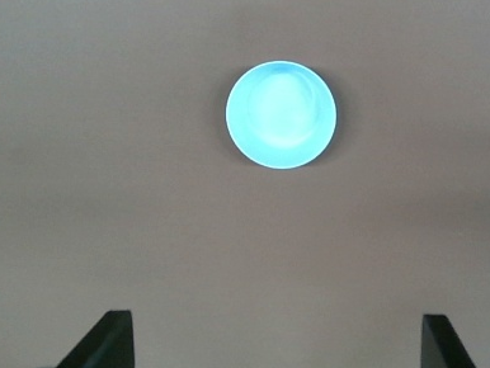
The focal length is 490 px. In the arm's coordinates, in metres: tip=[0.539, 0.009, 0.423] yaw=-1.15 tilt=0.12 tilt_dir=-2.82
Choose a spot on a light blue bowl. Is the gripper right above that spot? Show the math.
Light blue bowl: pixel (281, 109)
Going straight down, the gripper lands at: (305, 112)
Gap right in the image ≈ -0.029 m
Gap up in the image ≈ 0.004 m
Image right, in the arm's axes = (cos(yaw), sin(yaw)) = (cos(-1.15), sin(-1.15)) = (0.408, -0.913)
Image up, in the arm's axes = (-sin(yaw), cos(yaw)) = (0.913, 0.408)
Move = gap right × image right + gap up × image up = -0.029 × (0.408, -0.913) + 0.004 × (0.913, 0.408) = (-0.008, 0.028) m
New position = tip + move = (0.539, 0.009) + (-0.008, 0.028) = (0.531, 0.037) m
Length of the move = √((-0.008)² + 0.028²) = 0.029 m
Lined up (within 0.02 m)? 0.029 ≥ 0.02, so no
